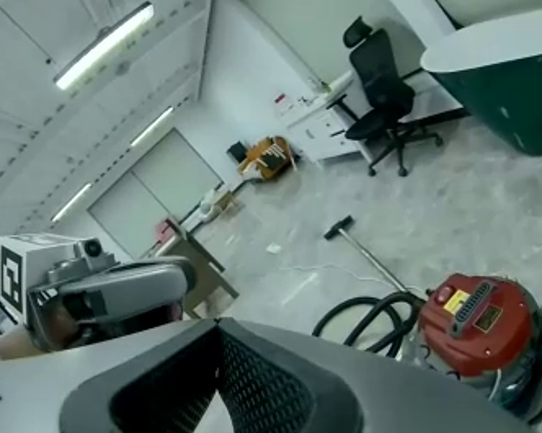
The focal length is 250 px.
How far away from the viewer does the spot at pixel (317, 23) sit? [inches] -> Approximately 86.9 in.
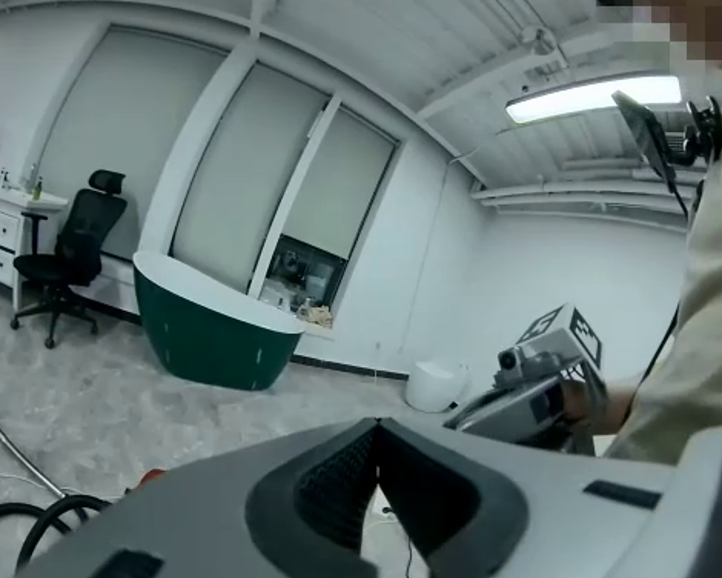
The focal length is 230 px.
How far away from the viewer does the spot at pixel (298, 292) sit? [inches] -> Approximately 89.7 in.
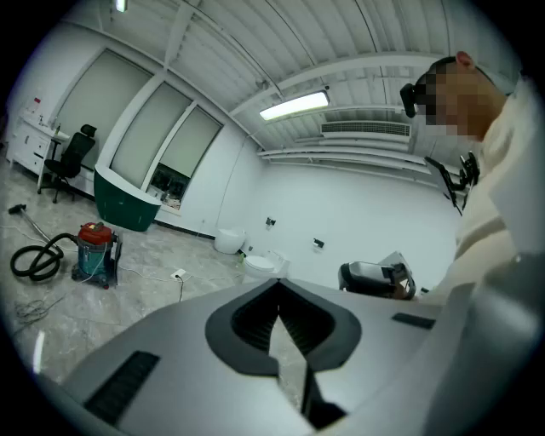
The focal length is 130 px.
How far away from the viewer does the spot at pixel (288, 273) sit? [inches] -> Approximately 82.8 in.
